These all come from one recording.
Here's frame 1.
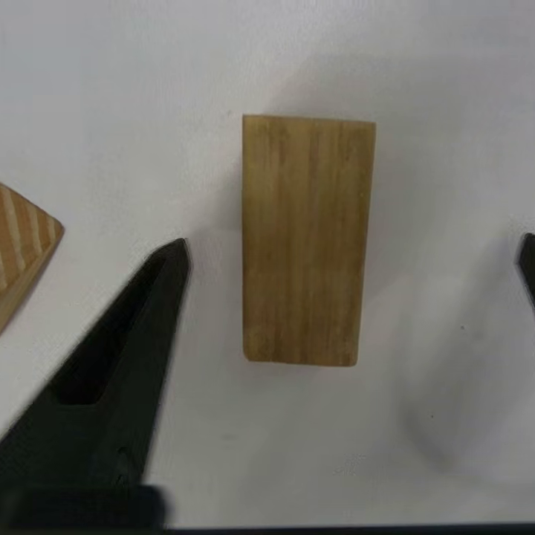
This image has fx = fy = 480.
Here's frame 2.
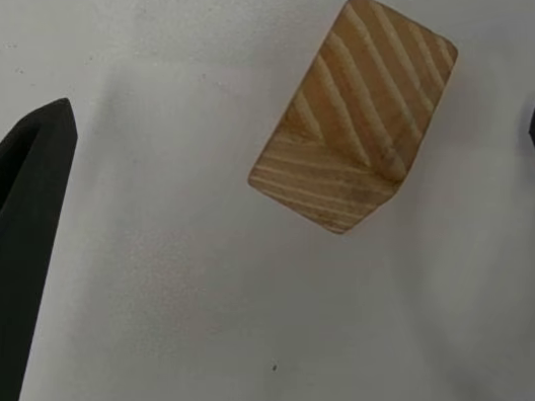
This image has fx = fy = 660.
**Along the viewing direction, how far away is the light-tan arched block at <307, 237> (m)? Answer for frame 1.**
roughly 0.112 m

